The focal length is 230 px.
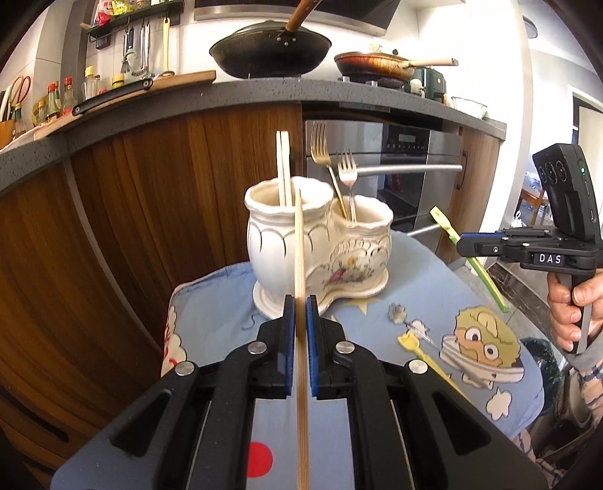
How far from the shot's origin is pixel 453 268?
41.61 inches

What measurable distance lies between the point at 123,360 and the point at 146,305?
0.529ft

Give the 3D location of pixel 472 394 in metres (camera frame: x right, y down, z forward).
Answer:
(0.193, 0.163, 0.162)

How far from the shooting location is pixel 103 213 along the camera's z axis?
33.0 centimetres

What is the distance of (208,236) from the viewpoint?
1.491 ft

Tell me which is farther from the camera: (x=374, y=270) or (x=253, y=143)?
(x=253, y=143)

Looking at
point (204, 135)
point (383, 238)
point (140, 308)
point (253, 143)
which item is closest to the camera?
point (383, 238)

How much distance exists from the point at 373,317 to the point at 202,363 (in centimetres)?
21.2

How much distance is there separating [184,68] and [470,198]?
4.270 feet

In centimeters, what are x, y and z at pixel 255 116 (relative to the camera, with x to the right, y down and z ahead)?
(-7.8, -23.7, 36.8)

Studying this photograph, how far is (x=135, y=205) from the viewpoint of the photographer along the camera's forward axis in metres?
0.357

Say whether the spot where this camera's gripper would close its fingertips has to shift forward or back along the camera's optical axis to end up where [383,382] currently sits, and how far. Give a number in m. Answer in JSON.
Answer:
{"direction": "back", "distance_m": 0.070}

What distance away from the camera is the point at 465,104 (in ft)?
2.216

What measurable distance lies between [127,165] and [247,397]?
0.431m

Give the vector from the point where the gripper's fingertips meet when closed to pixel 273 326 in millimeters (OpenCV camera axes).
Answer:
(-11, -1, -34)

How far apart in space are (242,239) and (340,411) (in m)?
0.392

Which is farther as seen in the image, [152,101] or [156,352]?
[156,352]

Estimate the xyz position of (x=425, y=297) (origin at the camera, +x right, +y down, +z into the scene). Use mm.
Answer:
(185, 73, 297)

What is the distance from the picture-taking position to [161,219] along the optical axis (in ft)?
1.290

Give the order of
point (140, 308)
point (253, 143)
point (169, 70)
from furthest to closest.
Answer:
1. point (169, 70)
2. point (140, 308)
3. point (253, 143)

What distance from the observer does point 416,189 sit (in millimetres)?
624

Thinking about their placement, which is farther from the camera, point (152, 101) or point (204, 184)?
point (204, 184)

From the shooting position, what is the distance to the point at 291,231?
0.199 metres

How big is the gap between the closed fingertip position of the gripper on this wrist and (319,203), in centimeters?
10.0

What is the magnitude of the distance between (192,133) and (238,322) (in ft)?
1.047

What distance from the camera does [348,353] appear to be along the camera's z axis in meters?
0.075

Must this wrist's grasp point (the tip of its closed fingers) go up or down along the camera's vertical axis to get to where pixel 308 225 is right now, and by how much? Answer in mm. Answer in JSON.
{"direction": "up", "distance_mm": 54}
